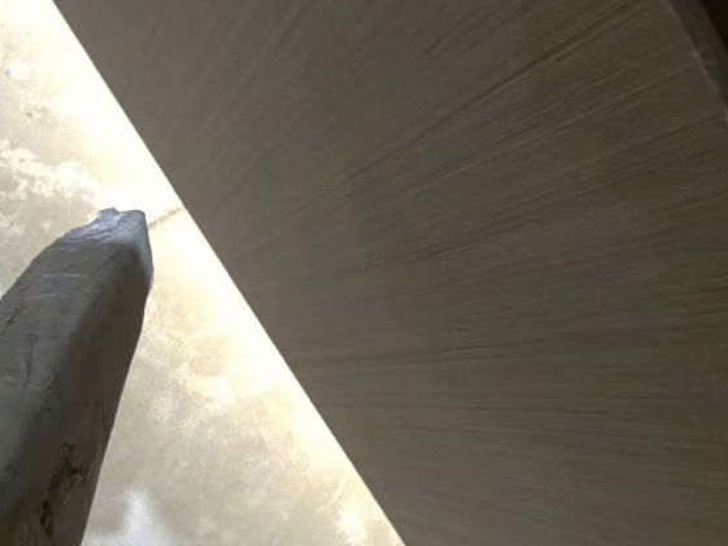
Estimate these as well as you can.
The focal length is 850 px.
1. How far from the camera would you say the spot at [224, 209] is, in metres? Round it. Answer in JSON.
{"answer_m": 0.31}
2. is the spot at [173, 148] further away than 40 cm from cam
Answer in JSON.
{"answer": false}
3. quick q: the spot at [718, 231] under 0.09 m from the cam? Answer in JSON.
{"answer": false}
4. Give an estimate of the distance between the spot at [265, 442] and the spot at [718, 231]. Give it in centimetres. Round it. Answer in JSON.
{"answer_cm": 45}
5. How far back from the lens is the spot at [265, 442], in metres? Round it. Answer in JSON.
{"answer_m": 0.55}
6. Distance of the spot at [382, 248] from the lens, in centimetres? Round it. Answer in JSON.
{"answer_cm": 23}
